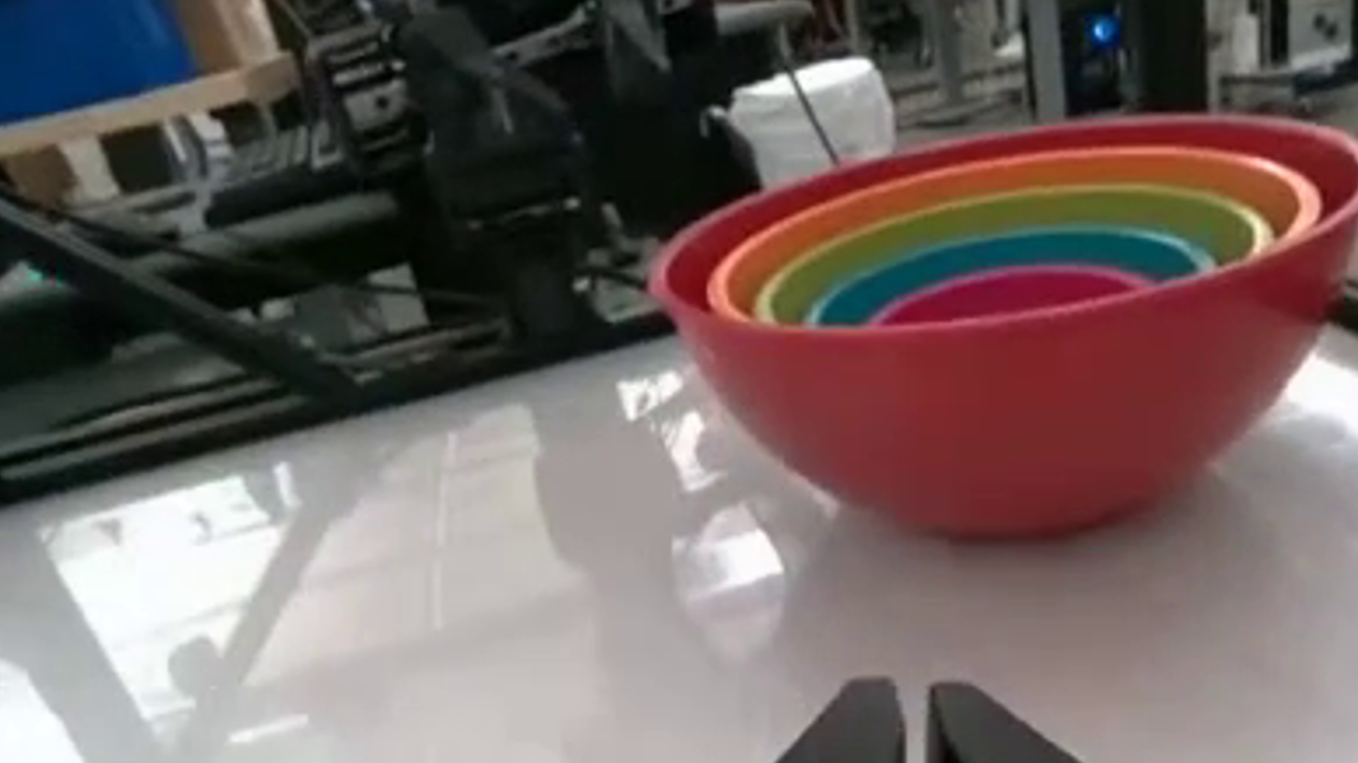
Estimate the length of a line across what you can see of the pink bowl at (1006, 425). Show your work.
Real size ≈ 19.7 cm
Edge pixels: (710, 386), (1339, 281)
Apparent size = √((1339 − 710)² + (386 − 281)²) = 638 px
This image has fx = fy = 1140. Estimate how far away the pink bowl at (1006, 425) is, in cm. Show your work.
Distance = focal length × real size ÷ apparent size = 1140 × 19.7 ÷ 638 = 35.2 cm
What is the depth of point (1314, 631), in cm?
33.3
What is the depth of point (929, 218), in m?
0.513
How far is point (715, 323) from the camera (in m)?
0.359
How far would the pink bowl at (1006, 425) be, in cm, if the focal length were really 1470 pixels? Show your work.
Distance = focal length × real size ÷ apparent size = 1470 × 19.7 ÷ 638 = 45.4 cm
